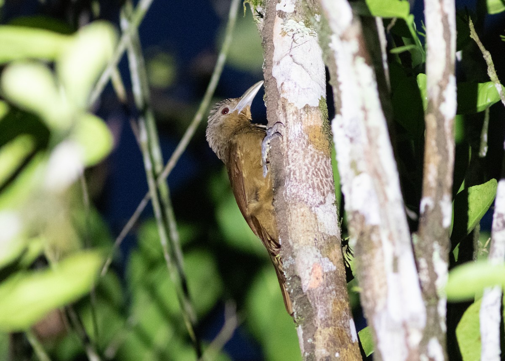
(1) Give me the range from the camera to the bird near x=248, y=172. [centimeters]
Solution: That's 64.6 centimeters.
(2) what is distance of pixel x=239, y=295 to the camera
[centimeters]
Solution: I'd say 74.1 centimeters.
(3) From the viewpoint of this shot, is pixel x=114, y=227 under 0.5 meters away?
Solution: No.
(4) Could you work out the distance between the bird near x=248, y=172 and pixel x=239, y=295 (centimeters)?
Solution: Close to 16.4 centimeters.
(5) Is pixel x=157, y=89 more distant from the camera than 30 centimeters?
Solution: Yes.
